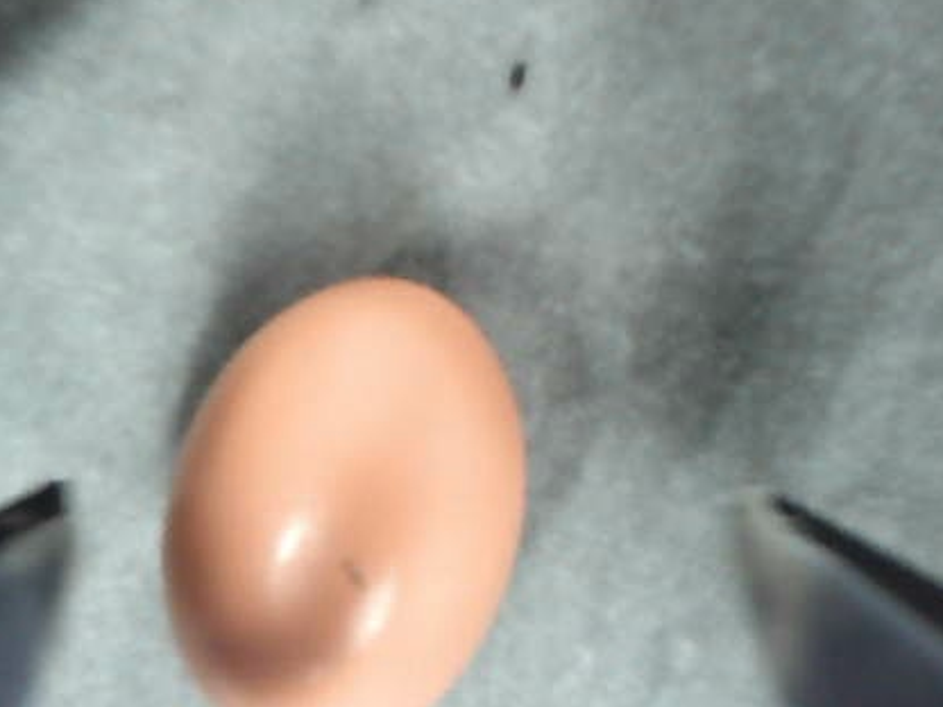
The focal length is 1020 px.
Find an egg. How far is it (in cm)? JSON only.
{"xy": [347, 513], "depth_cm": 11.5}
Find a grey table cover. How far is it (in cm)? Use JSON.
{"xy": [753, 109], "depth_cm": 14.4}
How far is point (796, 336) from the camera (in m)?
0.145
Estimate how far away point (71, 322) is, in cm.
15.2
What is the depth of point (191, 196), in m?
0.150
